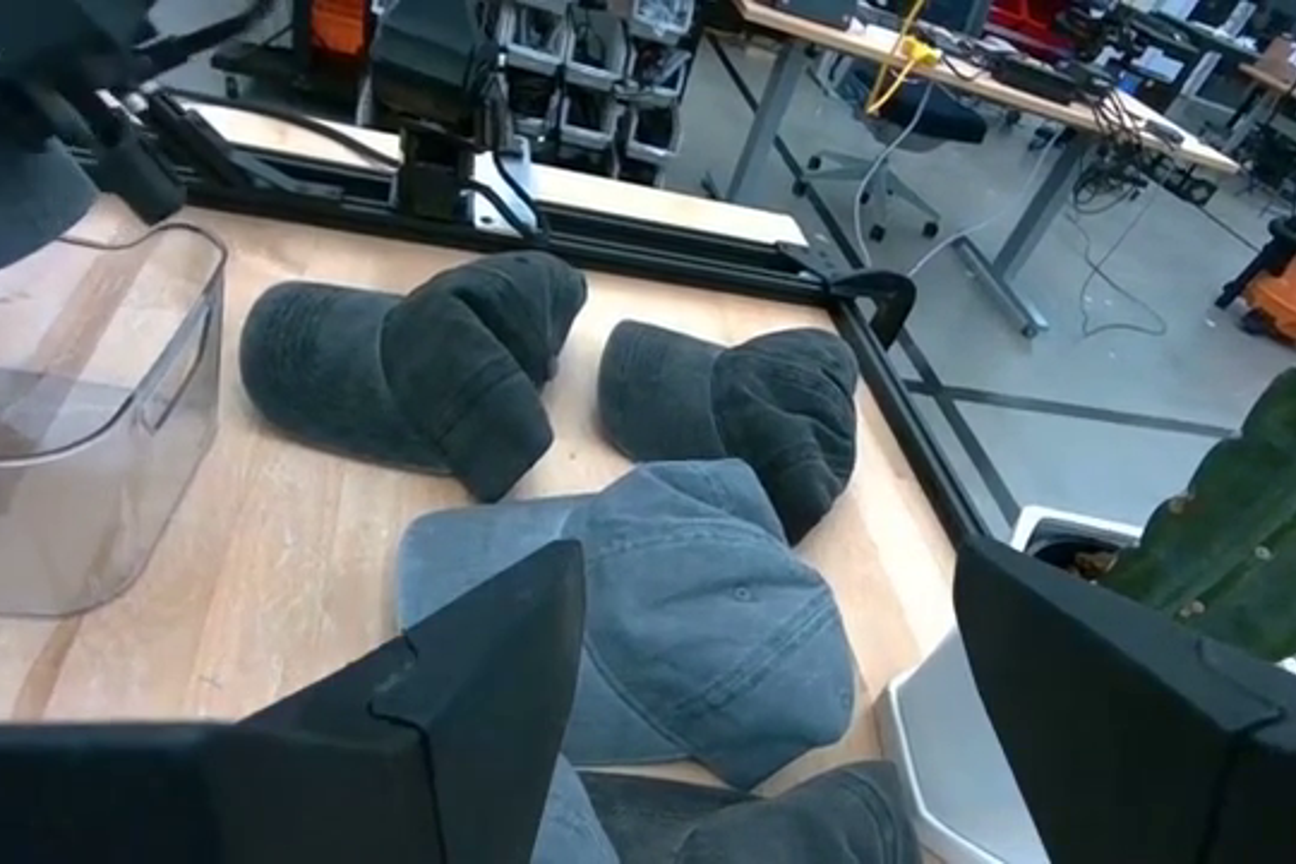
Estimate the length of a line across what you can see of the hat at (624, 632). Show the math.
Physical size ~ 13.2 cm
Endpoints: (593, 494), (653, 761)
Apparent size = sqrt((653 - 593)**2 + (761 - 494)**2) = 274 px
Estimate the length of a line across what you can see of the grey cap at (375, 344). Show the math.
Physical size ~ 17.0 cm
Endpoints: (251, 315), (540, 383)
Apparent size = sqrt((540 - 251)**2 + (383 - 315)**2) = 297 px
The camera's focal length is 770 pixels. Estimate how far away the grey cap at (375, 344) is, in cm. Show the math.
Depth = focal length * physical size / apparent size = 770 * 17.0 / 297 = 44.1 cm
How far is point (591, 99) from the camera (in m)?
2.187
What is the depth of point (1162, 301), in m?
3.709
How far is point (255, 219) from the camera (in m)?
0.571
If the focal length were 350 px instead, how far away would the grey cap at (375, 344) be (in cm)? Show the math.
Depth = focal length * physical size / apparent size = 350 * 17.0 / 297 = 20.0 cm
